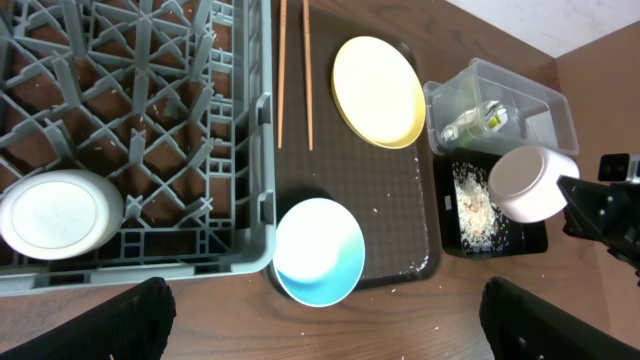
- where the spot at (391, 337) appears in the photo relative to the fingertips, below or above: Below
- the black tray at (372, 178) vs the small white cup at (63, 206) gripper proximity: The small white cup
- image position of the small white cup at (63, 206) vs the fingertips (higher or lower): Higher
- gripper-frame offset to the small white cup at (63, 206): 16.9 cm left, 3.6 cm down, 11.0 cm forward
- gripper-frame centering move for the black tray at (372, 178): 7.4 cm right, 13.8 cm down
